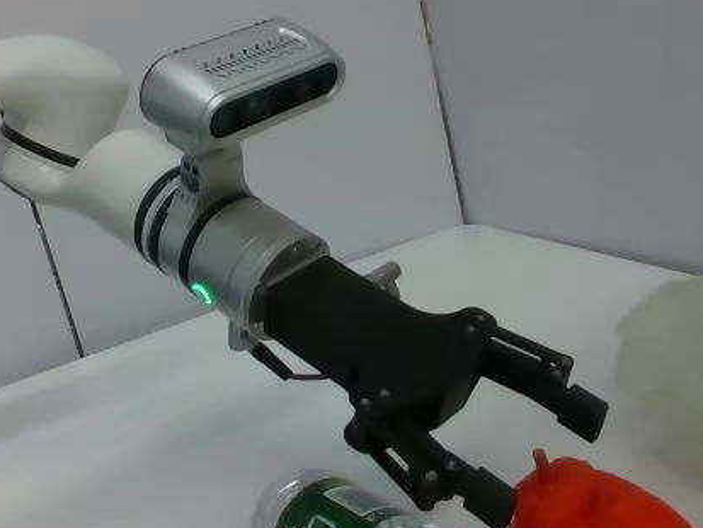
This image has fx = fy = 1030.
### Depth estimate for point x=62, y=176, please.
22.0 inches

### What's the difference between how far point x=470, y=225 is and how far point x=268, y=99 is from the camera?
23.3 inches

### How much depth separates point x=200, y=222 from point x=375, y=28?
19.4 inches

